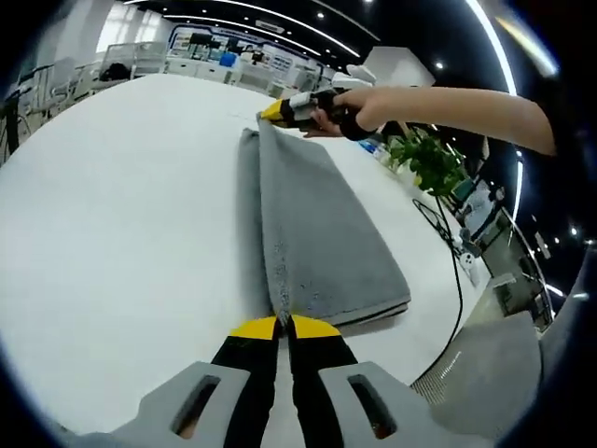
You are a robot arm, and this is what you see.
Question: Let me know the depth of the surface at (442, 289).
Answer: Somewhere near 0.305 m.

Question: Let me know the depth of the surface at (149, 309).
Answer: Somewhere near 0.098 m.

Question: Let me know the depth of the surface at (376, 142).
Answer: Somewhere near 0.883 m.

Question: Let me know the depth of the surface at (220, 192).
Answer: Somewhere near 0.211 m.

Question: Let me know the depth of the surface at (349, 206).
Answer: Somewhere near 0.259 m.

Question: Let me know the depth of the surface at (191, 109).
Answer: Somewhere near 0.357 m.

